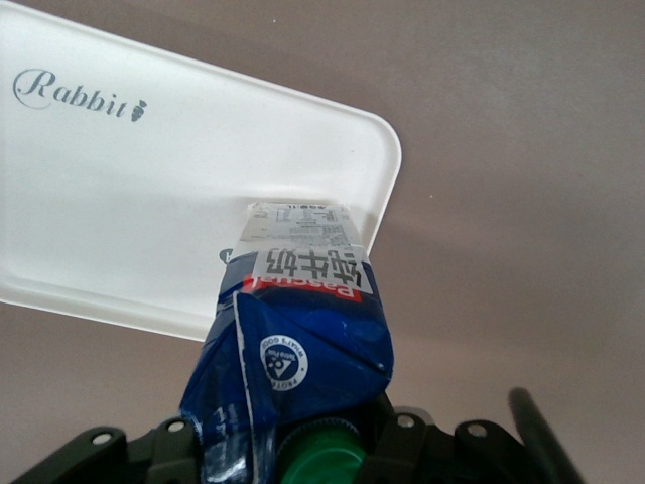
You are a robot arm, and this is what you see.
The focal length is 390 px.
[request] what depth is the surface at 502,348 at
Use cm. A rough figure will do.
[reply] About 38 cm.
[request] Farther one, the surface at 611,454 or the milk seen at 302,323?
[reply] The surface at 611,454.
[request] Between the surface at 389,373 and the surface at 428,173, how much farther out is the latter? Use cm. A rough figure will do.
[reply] About 18 cm.
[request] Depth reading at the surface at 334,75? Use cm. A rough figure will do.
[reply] About 28 cm.
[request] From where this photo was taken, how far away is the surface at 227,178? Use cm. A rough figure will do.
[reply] About 30 cm.
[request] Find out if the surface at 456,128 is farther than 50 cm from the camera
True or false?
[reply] False.
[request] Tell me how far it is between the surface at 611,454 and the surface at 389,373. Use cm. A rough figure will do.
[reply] About 49 cm.
